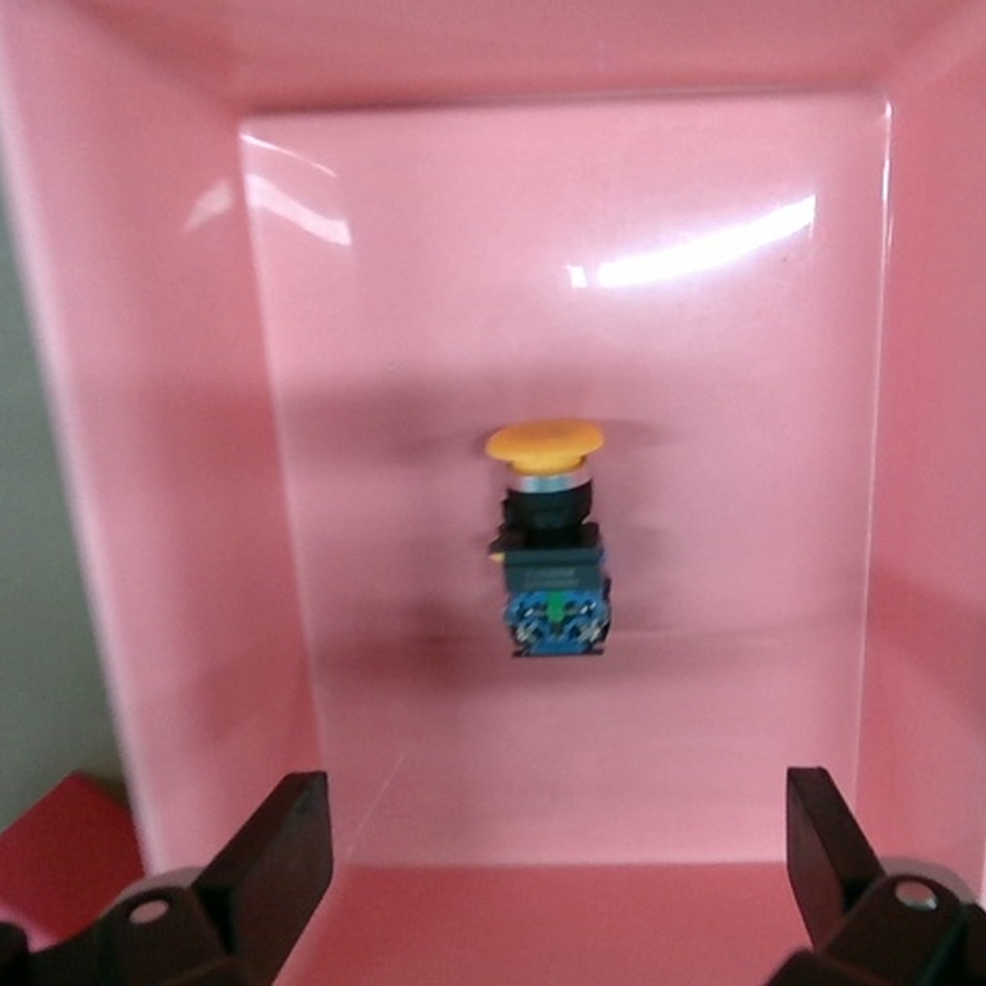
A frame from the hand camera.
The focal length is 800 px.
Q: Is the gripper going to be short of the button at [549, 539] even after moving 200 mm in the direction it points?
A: no
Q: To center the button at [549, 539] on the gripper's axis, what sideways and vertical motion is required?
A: 9 mm left / 33 mm up
